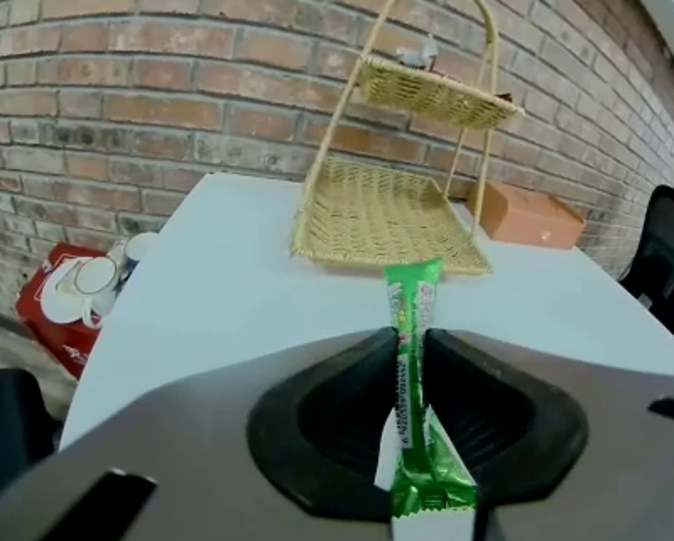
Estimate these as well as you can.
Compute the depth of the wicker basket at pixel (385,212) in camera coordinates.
Roughly 38.5 centimeters from the viewpoint.
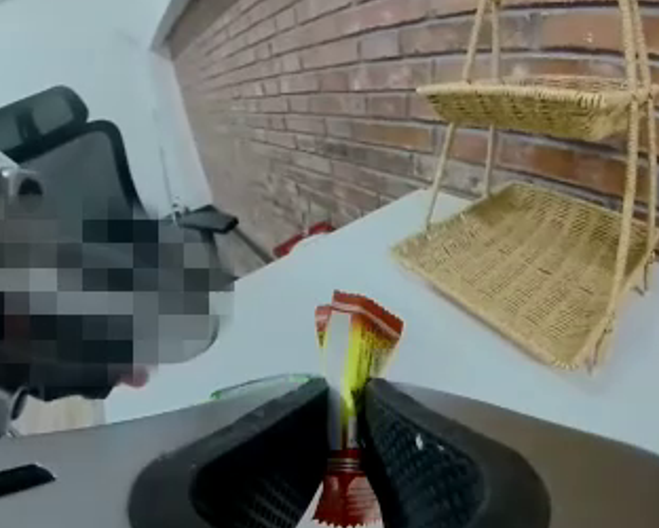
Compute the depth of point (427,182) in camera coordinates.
Roughly 59.7 centimeters from the viewpoint.
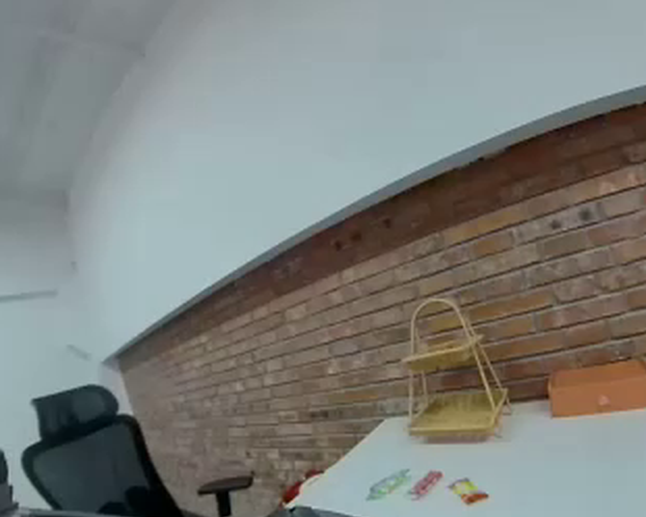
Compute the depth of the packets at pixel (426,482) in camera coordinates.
Roughly 48.2 centimeters from the viewpoint.
